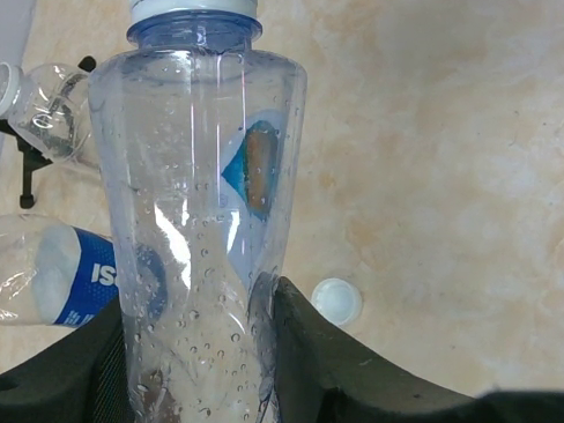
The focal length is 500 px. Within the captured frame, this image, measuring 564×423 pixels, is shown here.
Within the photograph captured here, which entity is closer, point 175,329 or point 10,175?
point 175,329

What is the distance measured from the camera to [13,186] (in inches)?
23.74

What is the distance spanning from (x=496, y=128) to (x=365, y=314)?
13.8 centimetres

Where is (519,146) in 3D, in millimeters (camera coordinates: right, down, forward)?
(135, -37, 311)

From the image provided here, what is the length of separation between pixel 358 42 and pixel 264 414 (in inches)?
12.62

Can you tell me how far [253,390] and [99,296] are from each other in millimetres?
212

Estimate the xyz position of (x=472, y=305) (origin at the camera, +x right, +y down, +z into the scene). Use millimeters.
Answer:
(108, 55, 305)

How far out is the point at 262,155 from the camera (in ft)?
0.36

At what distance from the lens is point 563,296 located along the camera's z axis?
284 millimetres

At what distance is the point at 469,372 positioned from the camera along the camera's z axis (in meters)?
0.30

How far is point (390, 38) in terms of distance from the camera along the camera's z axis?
1.208ft

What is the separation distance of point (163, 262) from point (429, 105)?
0.28 meters

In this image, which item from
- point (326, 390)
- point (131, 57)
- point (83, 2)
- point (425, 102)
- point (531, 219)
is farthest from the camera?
point (83, 2)

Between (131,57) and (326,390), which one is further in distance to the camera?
(131,57)

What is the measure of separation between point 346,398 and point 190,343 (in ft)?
0.16

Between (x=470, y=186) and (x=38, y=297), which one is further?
(x=470, y=186)

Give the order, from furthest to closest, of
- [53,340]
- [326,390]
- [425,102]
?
[53,340] > [425,102] > [326,390]

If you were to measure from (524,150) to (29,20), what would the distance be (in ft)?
2.14

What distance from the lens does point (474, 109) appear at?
329mm

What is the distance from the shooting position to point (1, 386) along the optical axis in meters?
0.07

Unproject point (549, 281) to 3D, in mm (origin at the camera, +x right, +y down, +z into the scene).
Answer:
(142, 38, 289)

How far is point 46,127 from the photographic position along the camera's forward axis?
0.936 feet

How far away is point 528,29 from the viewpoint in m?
0.32
